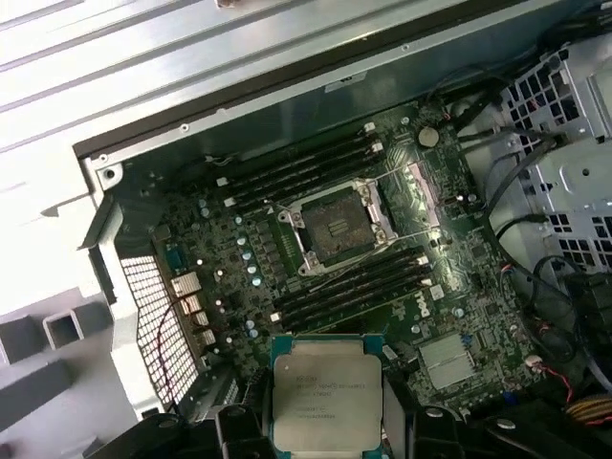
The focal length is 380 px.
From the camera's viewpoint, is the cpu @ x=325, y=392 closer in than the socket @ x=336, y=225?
yes
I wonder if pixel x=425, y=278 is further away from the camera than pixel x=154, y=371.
yes
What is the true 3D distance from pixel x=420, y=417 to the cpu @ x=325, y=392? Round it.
5cm
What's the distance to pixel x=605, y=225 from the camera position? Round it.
32cm
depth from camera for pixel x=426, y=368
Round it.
37cm
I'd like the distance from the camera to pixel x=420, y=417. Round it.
11cm
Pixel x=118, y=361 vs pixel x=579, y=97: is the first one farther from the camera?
no
